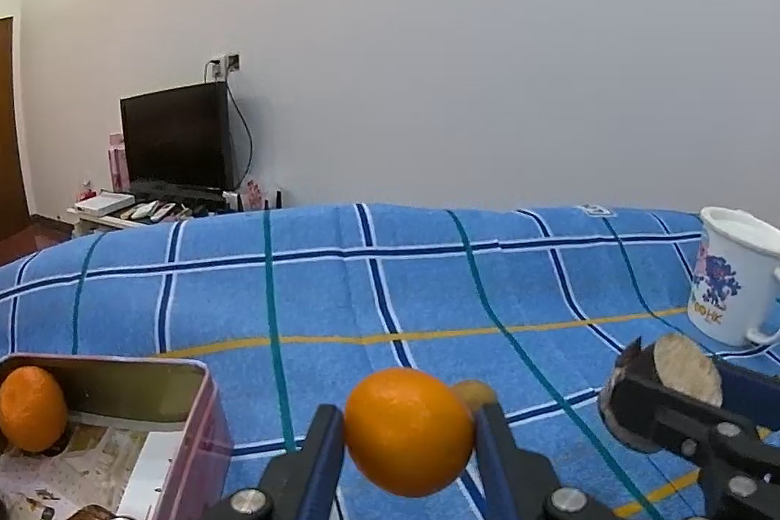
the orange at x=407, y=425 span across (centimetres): 3.8
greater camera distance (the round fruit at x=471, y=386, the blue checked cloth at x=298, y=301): blue checked cloth
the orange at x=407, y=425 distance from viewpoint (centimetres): 11.3
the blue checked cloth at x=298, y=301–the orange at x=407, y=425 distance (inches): 8.1
